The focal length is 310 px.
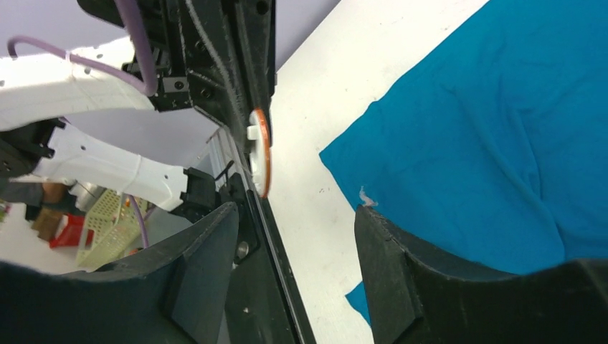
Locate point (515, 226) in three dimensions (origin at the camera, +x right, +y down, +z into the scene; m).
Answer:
(0.222, 0.057, 0.320)

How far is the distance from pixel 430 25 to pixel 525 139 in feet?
0.83

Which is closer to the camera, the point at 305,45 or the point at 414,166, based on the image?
the point at 414,166

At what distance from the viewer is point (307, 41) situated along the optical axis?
0.71 metres

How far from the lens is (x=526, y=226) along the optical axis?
314 mm

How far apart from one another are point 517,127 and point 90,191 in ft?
4.67

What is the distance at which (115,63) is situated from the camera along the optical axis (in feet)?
0.98

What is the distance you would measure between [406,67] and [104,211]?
106.7 cm

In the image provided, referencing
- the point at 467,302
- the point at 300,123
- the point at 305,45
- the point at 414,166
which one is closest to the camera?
the point at 467,302

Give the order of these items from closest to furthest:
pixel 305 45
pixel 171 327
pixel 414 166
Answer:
pixel 171 327 → pixel 414 166 → pixel 305 45

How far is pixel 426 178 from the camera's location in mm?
404

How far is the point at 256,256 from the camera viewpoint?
55.9 cm

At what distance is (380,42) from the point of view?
55.2 centimetres

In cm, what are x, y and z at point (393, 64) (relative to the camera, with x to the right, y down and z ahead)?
(15.2, -17.8, 51.4)

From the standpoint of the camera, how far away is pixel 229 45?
0.545ft

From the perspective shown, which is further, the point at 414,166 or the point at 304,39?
the point at 304,39

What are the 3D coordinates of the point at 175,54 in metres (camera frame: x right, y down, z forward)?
(-0.085, -0.079, 0.209)

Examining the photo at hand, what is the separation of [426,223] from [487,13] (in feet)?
1.00

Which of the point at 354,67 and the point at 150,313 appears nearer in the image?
the point at 150,313

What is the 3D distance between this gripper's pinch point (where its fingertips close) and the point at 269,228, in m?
0.43

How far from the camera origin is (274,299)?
49.8cm

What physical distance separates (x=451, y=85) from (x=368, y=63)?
6.75 inches

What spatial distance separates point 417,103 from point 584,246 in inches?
10.09

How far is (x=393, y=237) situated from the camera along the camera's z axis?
0.320ft

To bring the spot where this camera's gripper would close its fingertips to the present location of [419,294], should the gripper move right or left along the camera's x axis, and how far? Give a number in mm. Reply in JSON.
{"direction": "right", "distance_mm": 29}

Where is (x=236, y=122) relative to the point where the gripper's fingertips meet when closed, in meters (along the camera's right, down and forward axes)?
(-0.031, -0.044, 0.014)

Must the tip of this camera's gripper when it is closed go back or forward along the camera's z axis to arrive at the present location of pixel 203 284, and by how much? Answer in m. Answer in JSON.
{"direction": "back", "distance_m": 0.055}
